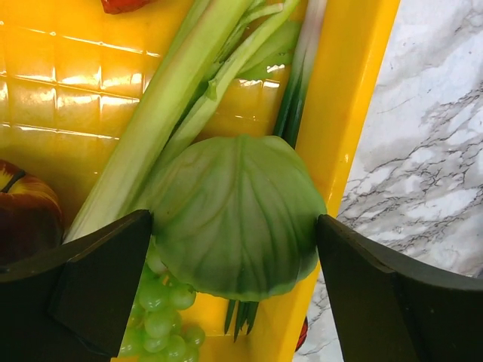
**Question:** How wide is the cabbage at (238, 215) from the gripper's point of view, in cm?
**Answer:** Somewhere near 8.4 cm.

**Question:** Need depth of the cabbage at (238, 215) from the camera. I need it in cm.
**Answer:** Close to 12.8 cm.

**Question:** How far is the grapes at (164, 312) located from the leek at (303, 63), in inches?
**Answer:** Best guess: 7.4 in.

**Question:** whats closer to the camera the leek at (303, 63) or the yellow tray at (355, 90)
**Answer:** The nearer one is the yellow tray.

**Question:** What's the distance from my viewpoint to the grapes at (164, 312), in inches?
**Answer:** It's 7.7 in away.

